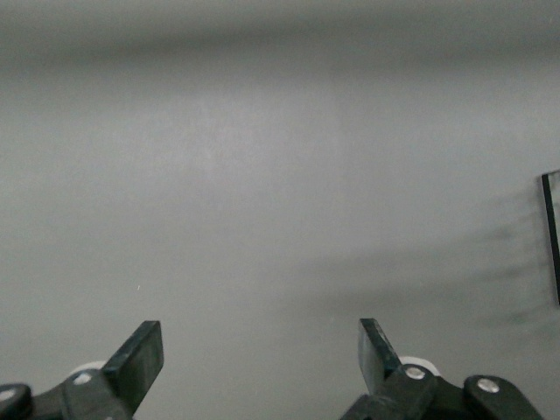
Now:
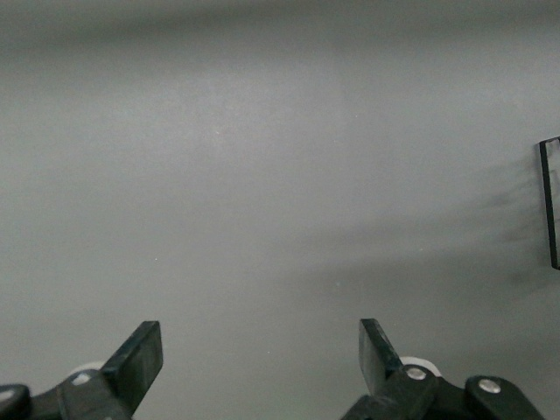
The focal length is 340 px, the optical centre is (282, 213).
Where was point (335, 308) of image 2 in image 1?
[328, 344]
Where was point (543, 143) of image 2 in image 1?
[546, 176]
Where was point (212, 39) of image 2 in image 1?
[207, 62]
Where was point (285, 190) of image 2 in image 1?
[278, 217]
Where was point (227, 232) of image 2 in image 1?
[215, 260]
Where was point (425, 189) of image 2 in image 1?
[424, 220]
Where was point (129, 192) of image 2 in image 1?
[114, 215]
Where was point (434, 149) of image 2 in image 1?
[433, 179]
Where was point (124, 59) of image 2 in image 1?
[116, 79]
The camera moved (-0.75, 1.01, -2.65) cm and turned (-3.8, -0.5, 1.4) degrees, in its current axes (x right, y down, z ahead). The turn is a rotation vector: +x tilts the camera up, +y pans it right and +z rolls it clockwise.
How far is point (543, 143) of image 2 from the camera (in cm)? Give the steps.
In image 1: (546, 176)
Lens distortion: small
Without the rotation = (546, 176) rotated by (3.8, 0.5, -1.4) degrees = (552, 146)
Parallax in x = 552 - 543 = 9 px, too small to triangulate
Estimated depth ~ 55.3 cm
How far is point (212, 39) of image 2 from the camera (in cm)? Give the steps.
In image 1: (207, 62)
Lens distortion: small
Without the rotation = (207, 62) rotated by (3.8, 0.5, -1.4) degrees = (204, 36)
Parallax in x = 204 - 212 = -8 px, too small to triangulate
Estimated depth ~ 54.0 cm
